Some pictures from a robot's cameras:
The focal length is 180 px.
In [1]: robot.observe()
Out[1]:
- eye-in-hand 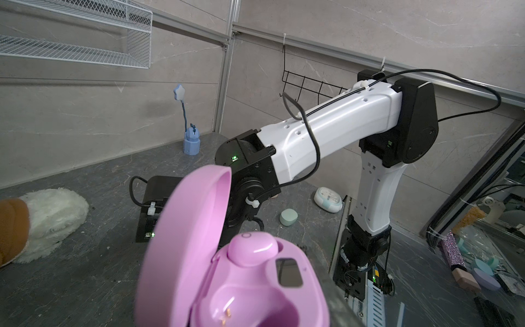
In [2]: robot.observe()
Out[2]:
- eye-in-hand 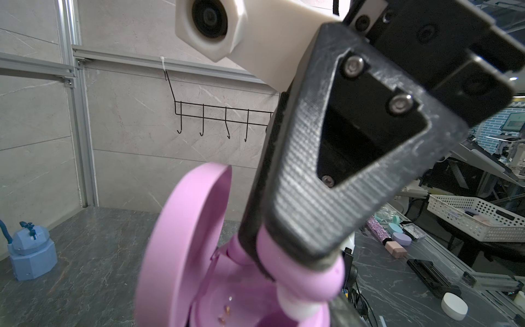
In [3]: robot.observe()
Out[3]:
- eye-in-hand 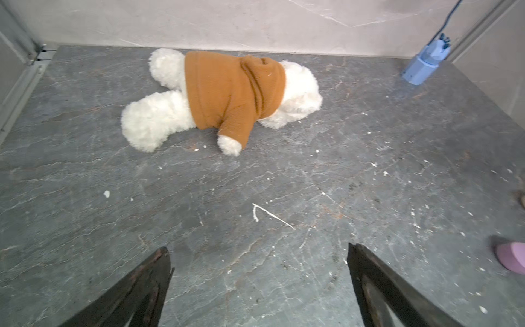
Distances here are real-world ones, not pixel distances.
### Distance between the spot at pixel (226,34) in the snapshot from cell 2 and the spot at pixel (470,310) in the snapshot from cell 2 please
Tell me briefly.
77.9 cm

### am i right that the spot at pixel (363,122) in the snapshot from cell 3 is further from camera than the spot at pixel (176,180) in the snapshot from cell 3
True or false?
True.

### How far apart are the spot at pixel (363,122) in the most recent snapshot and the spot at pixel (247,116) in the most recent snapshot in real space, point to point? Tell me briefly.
About 27.8 cm, straight-line.

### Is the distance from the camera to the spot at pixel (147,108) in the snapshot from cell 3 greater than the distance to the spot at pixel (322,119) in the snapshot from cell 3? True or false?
False.

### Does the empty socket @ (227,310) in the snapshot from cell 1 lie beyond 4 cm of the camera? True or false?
True.

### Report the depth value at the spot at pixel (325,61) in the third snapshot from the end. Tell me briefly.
69.0 cm or so.

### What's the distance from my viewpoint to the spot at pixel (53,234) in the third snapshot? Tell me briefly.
Estimated at 21.9 cm.

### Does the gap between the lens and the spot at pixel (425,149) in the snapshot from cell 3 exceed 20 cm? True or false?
True.

